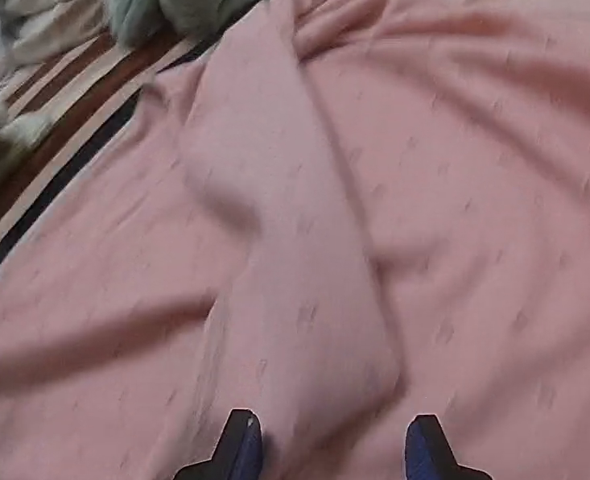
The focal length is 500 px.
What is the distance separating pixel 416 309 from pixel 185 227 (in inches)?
4.93

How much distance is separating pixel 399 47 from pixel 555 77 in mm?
88

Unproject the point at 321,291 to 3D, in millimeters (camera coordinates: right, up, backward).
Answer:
(8, -15, -142)

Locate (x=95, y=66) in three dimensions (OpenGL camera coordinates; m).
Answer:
(-0.229, 0.204, -0.515)

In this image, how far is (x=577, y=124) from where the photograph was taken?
0.563 feet

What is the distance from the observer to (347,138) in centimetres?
22.9

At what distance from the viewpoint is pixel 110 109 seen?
393mm

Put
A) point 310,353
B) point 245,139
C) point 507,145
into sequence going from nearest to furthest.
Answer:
1. point 310,353
2. point 507,145
3. point 245,139

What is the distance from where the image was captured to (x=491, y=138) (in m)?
0.19

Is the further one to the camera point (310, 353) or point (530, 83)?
point (530, 83)

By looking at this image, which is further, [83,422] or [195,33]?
[195,33]

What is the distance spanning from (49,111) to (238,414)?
0.48 meters

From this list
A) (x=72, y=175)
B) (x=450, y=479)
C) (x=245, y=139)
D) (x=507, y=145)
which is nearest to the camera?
(x=450, y=479)

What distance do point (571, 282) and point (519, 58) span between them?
108 mm

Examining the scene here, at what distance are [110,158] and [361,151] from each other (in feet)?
0.59

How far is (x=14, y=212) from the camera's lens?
1.131ft

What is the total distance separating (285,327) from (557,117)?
0.14 meters

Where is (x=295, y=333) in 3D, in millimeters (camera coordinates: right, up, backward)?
(0, -25, -134)

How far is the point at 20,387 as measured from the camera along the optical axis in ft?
0.67

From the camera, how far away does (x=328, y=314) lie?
136 millimetres

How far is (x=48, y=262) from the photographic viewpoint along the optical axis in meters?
0.26

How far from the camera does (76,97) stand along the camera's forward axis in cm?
46.2

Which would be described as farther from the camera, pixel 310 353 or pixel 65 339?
pixel 65 339
